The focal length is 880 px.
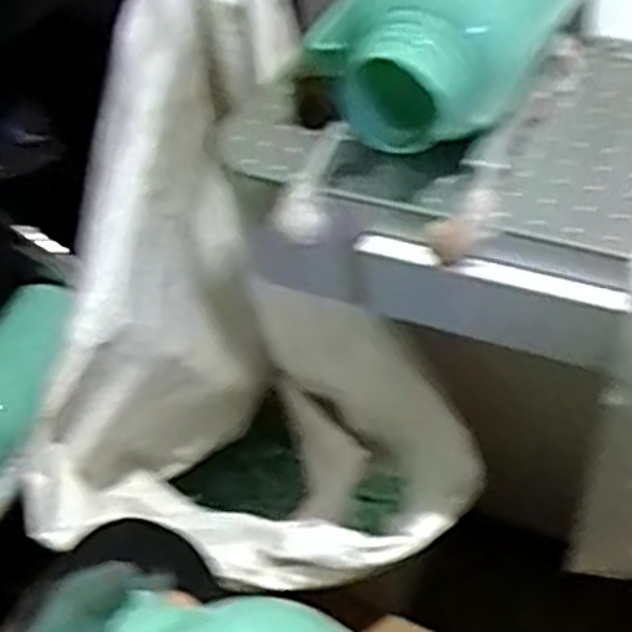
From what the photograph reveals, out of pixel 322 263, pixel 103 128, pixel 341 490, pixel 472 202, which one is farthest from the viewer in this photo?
pixel 341 490

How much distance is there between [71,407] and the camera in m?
0.877

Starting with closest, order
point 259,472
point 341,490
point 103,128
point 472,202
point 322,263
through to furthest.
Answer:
1. point 472,202
2. point 322,263
3. point 103,128
4. point 341,490
5. point 259,472

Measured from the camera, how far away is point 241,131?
2.429ft

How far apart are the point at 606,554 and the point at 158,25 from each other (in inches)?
29.53

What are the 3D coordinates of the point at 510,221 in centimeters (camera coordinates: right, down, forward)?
(13.2, -6.4, 59.4)

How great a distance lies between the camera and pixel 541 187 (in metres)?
0.626

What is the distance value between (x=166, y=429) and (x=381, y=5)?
0.631 metres

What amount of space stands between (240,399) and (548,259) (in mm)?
648

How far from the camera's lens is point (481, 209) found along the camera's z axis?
1.939ft

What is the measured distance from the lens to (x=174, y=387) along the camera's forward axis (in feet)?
3.345

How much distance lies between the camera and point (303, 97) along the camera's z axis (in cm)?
68.3

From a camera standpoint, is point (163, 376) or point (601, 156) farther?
point (163, 376)

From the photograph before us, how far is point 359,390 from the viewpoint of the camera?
3.581 ft

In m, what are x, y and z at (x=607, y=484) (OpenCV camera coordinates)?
(0.224, 0.129, 0.662)

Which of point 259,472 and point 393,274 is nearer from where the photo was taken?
point 393,274

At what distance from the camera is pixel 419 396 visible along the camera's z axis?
1.050m

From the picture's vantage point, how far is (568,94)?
691 mm

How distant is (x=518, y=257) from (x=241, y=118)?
28.2 centimetres

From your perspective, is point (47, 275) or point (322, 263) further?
point (47, 275)

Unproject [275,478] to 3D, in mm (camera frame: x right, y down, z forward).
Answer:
(-57, 229, 1241)

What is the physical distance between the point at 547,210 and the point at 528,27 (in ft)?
0.465

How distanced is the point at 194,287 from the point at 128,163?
204 mm
